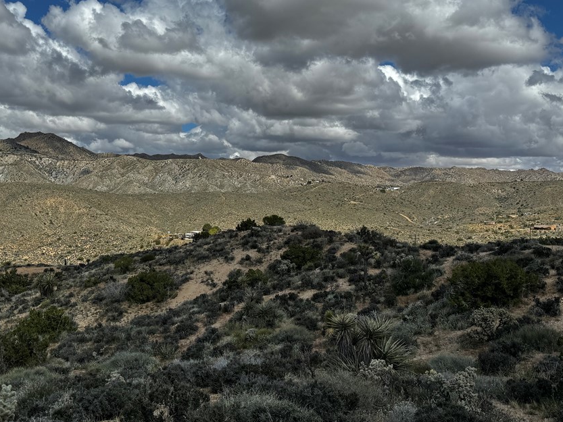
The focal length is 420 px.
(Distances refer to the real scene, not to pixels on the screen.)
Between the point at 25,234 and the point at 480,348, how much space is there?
6615 cm

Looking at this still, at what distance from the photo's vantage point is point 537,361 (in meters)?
10.1

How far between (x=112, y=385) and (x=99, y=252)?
49024mm

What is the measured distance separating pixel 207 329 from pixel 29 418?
11.9 m

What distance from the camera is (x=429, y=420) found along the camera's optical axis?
644 cm

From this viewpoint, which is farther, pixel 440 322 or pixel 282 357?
pixel 440 322

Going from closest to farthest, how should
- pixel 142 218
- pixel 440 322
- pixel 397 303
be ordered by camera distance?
pixel 440 322 < pixel 397 303 < pixel 142 218

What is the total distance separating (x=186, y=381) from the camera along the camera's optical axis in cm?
929

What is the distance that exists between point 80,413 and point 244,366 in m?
3.83

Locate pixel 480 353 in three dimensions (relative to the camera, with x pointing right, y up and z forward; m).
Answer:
(5.17, -3.71, 11.23)

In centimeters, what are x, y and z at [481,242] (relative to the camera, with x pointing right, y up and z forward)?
(1924, -298, 4102)

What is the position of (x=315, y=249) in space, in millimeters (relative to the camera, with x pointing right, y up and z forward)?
(2326, -2672, 29225)

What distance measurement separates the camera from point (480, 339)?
40.5 feet

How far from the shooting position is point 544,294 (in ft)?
49.0

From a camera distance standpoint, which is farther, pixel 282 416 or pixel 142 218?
pixel 142 218

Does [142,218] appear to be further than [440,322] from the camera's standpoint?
Yes

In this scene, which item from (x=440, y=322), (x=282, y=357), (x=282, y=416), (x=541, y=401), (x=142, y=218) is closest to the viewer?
(x=282, y=416)

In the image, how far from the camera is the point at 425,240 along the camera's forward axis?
46070 millimetres

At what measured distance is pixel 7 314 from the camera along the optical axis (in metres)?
26.9

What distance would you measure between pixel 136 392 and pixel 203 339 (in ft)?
30.7

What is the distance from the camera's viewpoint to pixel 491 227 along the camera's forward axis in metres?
58.3

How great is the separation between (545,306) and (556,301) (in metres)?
0.43

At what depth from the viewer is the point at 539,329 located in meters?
11.5
